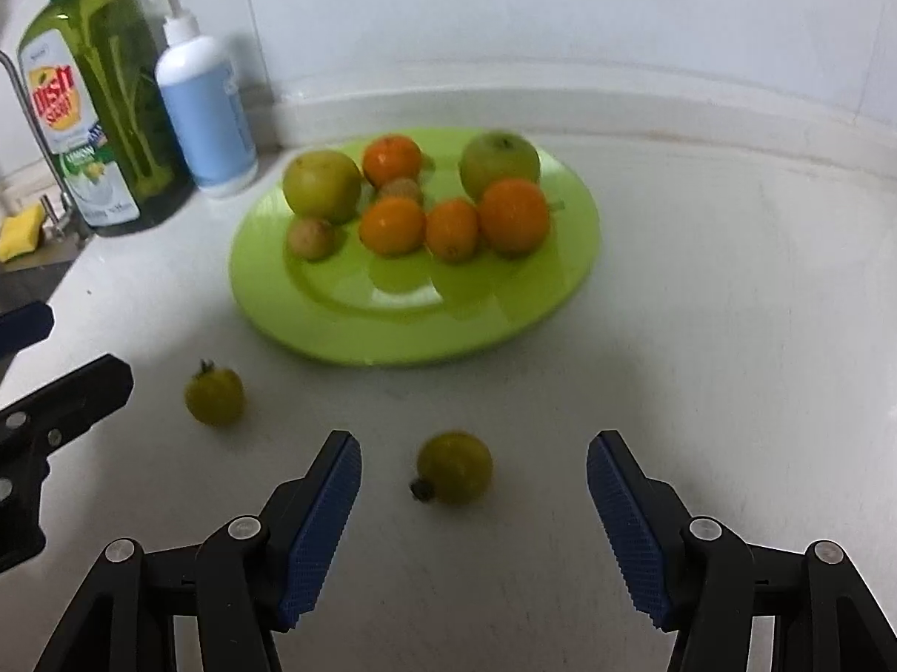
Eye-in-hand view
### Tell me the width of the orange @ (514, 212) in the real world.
It's about 1.4in across.

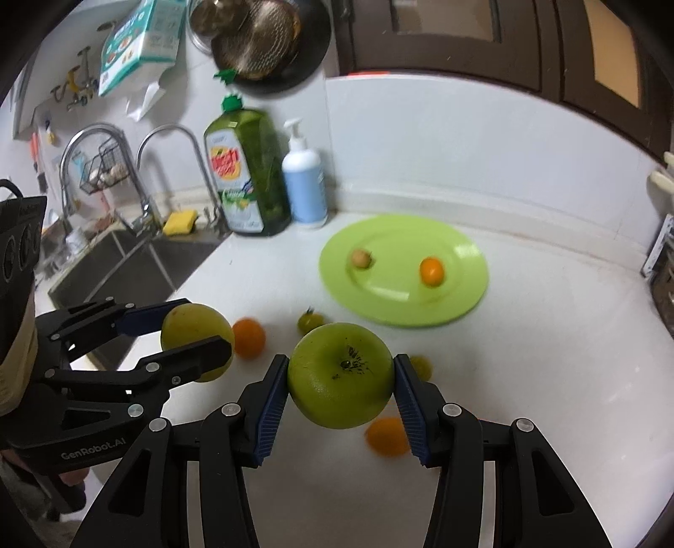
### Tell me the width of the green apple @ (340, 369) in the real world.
It's about 1.7in across.

